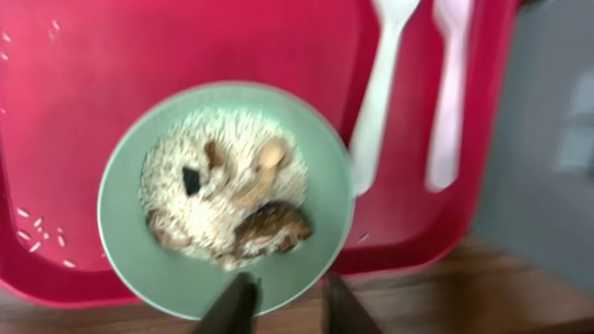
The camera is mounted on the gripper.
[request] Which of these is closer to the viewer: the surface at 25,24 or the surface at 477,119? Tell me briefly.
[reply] The surface at 25,24, it seems.
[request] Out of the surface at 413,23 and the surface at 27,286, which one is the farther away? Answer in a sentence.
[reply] The surface at 413,23 is the farther one.
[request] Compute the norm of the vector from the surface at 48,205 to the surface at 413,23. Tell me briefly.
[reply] Just about 0.230 metres.
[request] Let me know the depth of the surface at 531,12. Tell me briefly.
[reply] Close to 0.223 metres.
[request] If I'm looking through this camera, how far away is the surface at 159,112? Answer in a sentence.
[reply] I'd estimate 0.150 metres.
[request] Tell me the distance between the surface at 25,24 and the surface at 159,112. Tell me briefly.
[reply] Best guess: 0.081 metres.
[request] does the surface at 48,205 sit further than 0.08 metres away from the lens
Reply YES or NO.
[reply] YES
